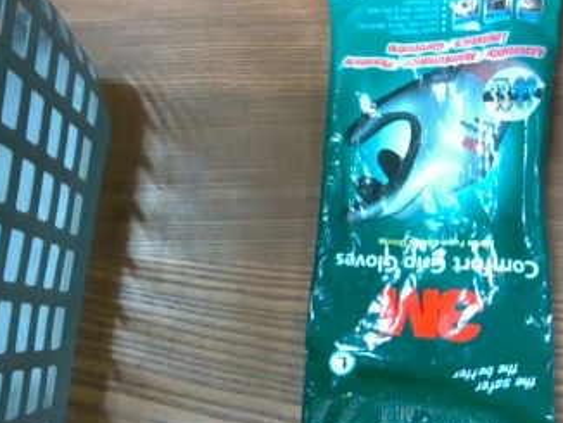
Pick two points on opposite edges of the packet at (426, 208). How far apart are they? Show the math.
Real size: about 12.6 cm
Endpoints: (321, 207), (542, 211)
Apparent size = sqrt((542 - 321)^2 + (211 - 207)^2) = 221 px
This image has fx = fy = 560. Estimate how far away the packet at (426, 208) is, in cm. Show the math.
Depth = focal length * real size / apparent size = 560 * 12.6 / 221 = 31.9 cm
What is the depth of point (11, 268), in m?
0.284
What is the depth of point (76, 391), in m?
0.399
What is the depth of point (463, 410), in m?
0.321
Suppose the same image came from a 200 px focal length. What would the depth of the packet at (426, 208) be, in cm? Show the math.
Depth = focal length * real size / apparent size = 200 * 12.6 / 221 = 11.4 cm
